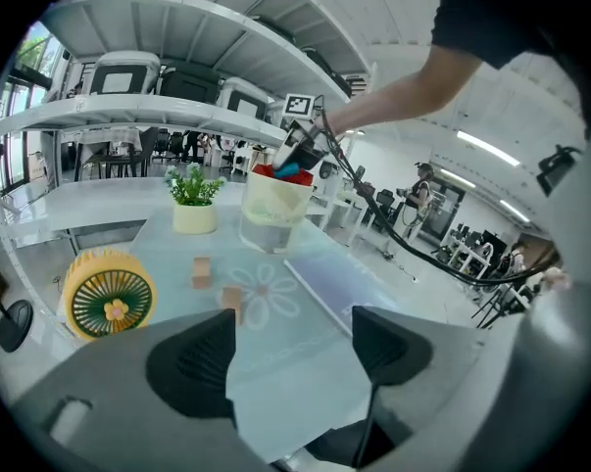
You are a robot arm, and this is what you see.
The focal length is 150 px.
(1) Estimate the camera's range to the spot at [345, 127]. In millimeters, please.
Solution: Around 295 millimetres.
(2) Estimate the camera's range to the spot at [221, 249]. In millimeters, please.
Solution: Around 339 millimetres.
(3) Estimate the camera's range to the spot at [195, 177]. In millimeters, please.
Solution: Around 340 millimetres.
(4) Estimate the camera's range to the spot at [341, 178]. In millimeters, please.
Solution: Around 1156 millimetres.
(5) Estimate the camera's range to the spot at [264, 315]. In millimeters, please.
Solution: Around 220 millimetres.
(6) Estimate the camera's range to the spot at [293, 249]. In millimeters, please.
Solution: Around 426 millimetres.
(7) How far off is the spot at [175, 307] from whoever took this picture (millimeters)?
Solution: Close to 178 millimetres.
